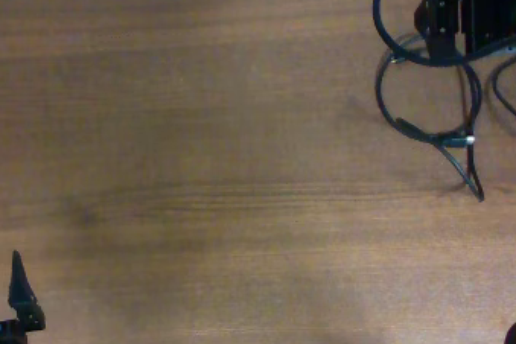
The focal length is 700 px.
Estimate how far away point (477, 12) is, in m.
0.543
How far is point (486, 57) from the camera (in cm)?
55.2
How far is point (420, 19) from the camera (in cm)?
62.3
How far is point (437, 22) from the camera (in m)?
0.561
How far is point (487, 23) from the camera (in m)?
0.546
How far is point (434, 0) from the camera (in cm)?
55.7
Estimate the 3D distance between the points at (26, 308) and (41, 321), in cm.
3.5
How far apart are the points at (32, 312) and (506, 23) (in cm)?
51.3
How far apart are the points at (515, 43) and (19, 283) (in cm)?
51.2
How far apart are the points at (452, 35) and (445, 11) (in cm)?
2.1
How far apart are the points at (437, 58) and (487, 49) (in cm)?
4.0
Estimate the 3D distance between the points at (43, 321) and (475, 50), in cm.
50.0
